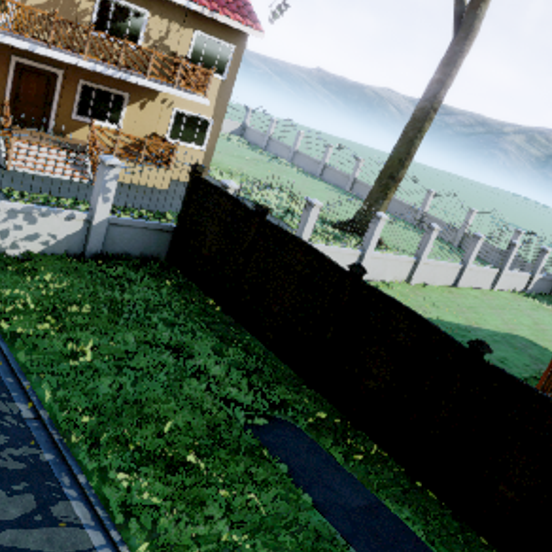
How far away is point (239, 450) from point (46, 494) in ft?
9.63

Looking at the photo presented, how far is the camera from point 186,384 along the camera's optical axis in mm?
10282

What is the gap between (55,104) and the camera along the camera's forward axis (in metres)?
22.5

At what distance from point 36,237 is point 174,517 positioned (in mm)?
8239

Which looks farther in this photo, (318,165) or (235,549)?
(318,165)

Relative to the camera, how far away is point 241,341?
41.4 feet

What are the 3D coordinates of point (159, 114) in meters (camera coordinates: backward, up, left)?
(-25.10, 6.39, 4.69)

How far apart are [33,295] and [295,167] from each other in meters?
35.0

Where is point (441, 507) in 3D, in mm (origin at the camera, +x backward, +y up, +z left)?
(-9280, -3698, -2620)

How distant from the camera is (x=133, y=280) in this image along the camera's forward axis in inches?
544

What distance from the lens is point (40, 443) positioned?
25.9 ft

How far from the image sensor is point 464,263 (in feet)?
81.0

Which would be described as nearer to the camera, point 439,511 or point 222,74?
point 439,511

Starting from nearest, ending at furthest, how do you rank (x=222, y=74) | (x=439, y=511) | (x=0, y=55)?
(x=439, y=511), (x=0, y=55), (x=222, y=74)

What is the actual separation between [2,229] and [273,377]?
652 cm

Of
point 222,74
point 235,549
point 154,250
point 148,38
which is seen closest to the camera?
point 235,549

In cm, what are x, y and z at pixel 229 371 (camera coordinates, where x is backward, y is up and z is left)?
(-1141, -186, 89)

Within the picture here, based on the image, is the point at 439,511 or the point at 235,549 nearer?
the point at 235,549

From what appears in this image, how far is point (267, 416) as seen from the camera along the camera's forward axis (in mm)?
10350

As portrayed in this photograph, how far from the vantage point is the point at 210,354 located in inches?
453

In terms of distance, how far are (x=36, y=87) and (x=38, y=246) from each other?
1077 cm

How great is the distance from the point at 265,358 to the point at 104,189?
5390 mm

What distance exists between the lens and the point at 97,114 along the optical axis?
929 inches
